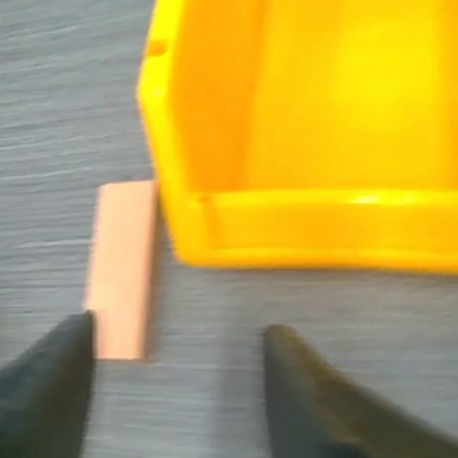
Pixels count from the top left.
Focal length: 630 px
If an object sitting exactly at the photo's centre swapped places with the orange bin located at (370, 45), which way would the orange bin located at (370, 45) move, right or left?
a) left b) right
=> a
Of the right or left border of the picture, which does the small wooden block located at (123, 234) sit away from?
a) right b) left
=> a
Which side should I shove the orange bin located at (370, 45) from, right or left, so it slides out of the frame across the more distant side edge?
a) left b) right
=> b
